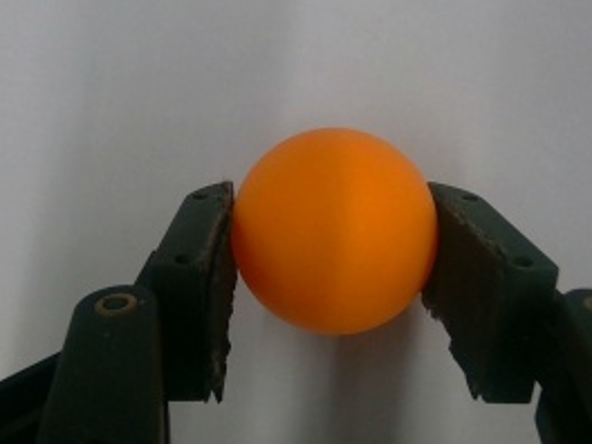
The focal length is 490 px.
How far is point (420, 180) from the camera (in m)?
0.086
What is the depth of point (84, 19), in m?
0.150
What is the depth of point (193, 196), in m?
0.093
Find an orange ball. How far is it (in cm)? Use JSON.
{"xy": [335, 229], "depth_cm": 7.3}
